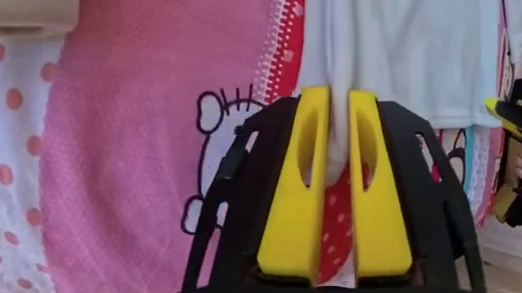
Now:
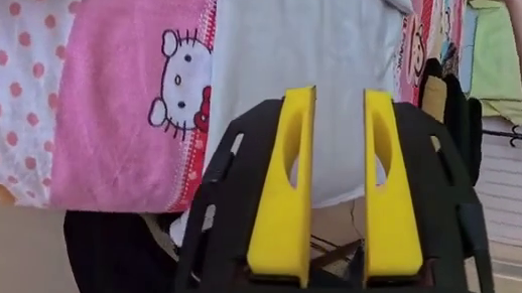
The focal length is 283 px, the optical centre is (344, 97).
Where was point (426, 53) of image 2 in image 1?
[514, 74]
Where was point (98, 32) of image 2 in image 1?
[93, 109]
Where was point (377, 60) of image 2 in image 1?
[474, 94]
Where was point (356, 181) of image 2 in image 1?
hidden
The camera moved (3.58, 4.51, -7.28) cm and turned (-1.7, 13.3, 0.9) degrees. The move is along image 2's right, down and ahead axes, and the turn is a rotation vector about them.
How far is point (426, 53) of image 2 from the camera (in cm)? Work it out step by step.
In image 1: (514, 74)
Lens distortion: too large to triangulate
Depth ≈ 83.8 cm
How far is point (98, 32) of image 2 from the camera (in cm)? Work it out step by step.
In image 1: (93, 109)
Lens distortion: too large to triangulate
Depth ≈ 13.5 cm
